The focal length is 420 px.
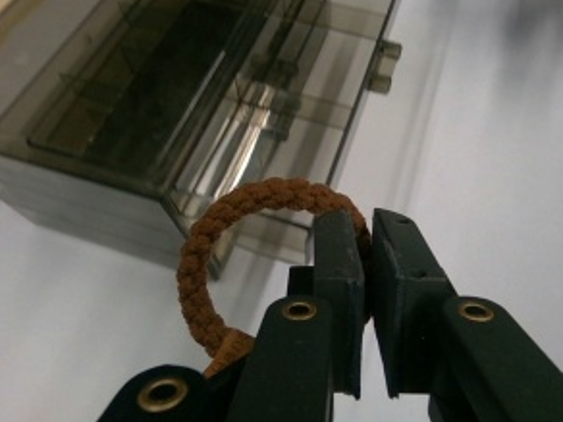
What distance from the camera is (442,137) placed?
0.982 ft

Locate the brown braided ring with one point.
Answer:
(234, 226)

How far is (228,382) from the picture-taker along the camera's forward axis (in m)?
0.065

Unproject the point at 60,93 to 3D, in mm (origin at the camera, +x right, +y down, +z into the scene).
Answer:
(-136, -73, 274)

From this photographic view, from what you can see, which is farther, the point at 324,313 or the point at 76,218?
the point at 76,218

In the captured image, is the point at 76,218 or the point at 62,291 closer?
the point at 76,218

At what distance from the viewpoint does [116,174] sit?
17.7 centimetres

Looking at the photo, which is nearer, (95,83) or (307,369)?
(307,369)

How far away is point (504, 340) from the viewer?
6.0 centimetres

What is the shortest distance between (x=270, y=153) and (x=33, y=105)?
0.475 ft

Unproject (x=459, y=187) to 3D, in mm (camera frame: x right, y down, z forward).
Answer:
(124, -16, 278)

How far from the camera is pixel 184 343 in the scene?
0.805 ft

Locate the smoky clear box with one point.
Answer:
(205, 103)

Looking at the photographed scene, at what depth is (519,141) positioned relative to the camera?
293 mm

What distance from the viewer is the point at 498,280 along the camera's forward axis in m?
0.246

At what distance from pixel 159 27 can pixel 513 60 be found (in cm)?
28.0

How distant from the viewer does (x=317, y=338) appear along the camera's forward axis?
0.210 feet

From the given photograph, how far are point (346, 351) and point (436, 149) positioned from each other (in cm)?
25.1

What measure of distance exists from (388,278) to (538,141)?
0.278m
